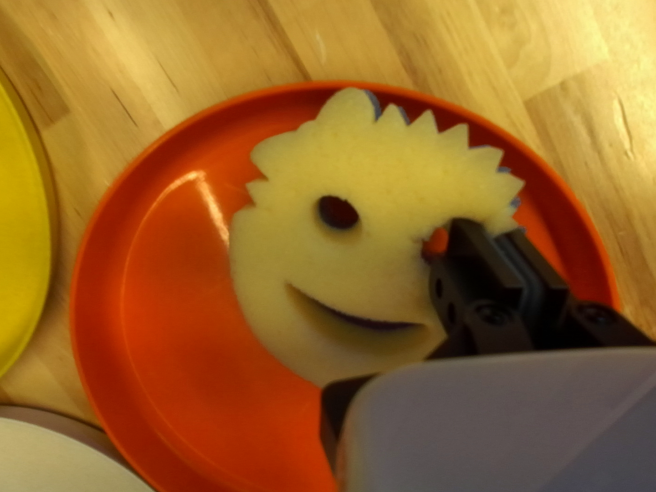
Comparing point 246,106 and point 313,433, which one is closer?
point 246,106

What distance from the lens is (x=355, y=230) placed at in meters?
0.166

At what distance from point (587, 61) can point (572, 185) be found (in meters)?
0.049

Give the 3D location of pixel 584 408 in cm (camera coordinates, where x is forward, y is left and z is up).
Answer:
(7.2, -3.6, -2.3)

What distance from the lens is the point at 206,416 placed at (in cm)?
26.5

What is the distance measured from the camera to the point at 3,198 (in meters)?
0.232

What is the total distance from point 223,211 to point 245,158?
28 mm

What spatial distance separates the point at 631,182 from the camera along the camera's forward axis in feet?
0.707

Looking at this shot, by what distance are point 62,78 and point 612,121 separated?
24.0 centimetres

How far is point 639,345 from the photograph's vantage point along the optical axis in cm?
10.6

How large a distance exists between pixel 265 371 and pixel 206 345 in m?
0.035

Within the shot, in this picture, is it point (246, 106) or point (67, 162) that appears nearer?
point (246, 106)

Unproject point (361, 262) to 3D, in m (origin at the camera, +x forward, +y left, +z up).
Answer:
(0.164, -0.011, -0.005)

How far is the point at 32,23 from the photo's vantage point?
20.9 cm

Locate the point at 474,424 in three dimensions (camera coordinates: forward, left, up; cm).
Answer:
(6.9, -2.0, -2.5)

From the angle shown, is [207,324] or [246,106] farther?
[207,324]

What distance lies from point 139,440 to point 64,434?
0.040 metres

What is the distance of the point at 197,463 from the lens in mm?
272

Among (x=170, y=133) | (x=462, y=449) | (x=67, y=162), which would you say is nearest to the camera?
(x=462, y=449)

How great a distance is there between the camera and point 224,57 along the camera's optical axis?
8.23 inches

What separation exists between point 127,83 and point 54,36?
38 mm

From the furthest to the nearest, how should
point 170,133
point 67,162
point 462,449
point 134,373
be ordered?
point 134,373
point 67,162
point 170,133
point 462,449

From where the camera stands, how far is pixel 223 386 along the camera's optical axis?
0.850 feet
